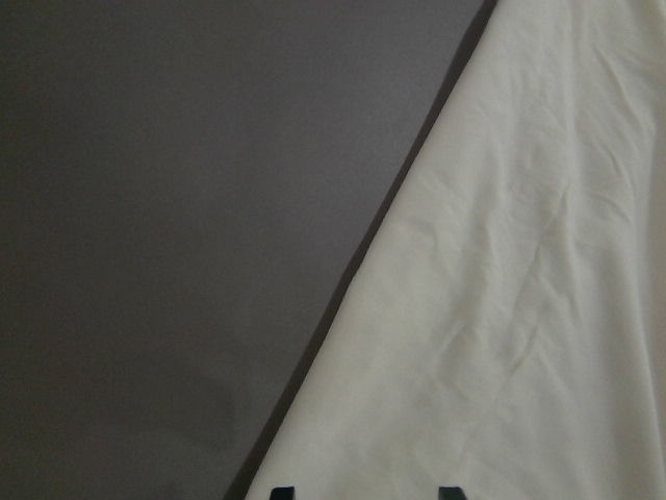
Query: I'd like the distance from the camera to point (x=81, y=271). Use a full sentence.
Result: Relative to the camera, point (x=81, y=271) sits at a depth of 15.7cm.
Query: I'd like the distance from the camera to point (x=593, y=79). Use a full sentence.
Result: Relative to the camera, point (x=593, y=79) sits at a depth of 26.4cm.
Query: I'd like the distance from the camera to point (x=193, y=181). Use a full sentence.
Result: Relative to the camera, point (x=193, y=181) sits at a depth of 17.3cm.
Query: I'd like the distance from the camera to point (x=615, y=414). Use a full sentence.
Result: Relative to the camera, point (x=615, y=414) sits at a depth of 24.1cm.
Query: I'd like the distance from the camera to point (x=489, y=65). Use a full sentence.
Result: Relative to the camera, point (x=489, y=65) sits at a depth of 23.3cm.
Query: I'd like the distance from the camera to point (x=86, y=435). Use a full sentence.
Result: Relative to the camera, point (x=86, y=435) sits at a depth of 15.7cm.
